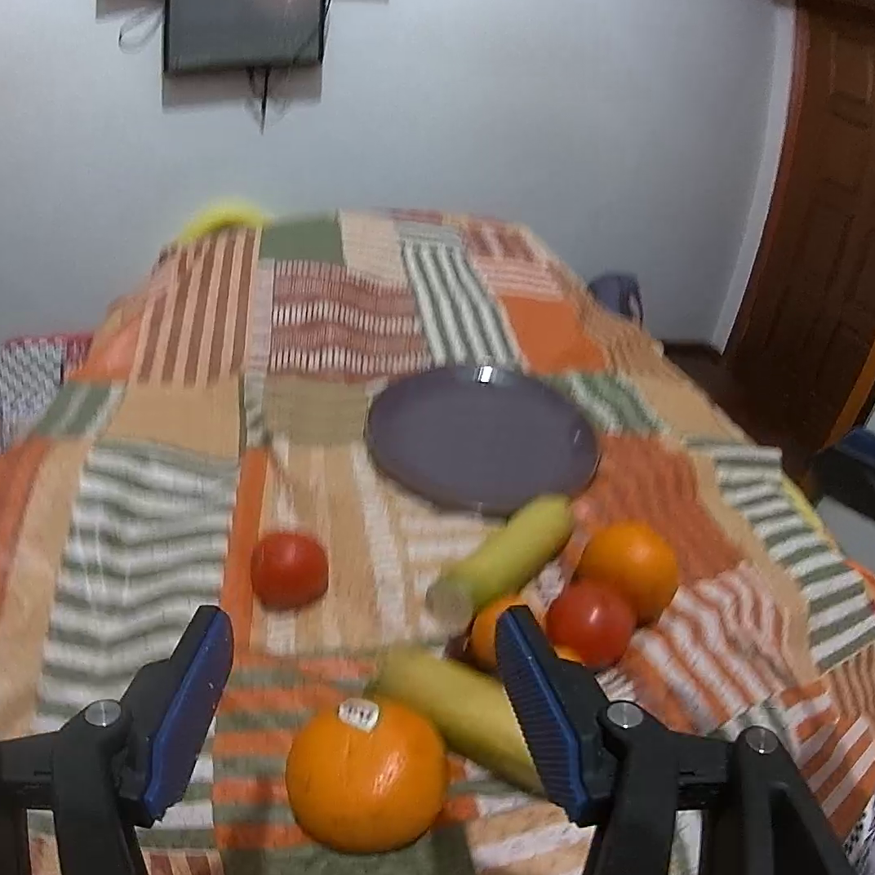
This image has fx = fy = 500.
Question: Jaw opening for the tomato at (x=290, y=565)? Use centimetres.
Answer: I'd estimate 4.4 centimetres.

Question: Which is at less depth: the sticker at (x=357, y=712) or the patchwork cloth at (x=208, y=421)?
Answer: That's the sticker.

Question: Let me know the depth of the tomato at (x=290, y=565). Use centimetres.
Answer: 27.1 centimetres.

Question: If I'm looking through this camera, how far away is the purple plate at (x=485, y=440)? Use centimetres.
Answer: Approximately 40.3 centimetres.

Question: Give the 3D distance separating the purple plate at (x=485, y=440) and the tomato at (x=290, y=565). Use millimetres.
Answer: Approximately 209 millimetres.

